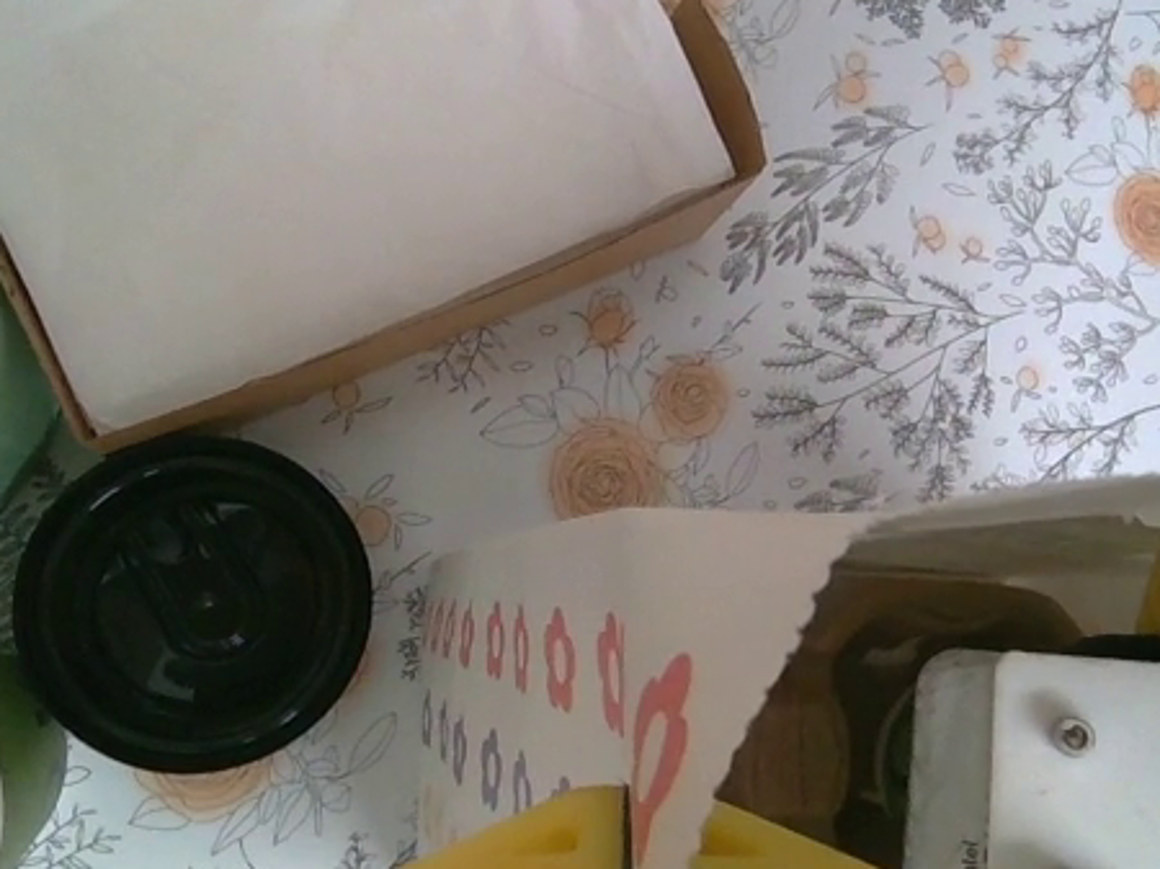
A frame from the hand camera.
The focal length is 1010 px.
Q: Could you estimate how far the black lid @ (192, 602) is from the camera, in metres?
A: About 0.283m from the camera.
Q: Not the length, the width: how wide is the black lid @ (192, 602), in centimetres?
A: My estimate is 8.8cm.
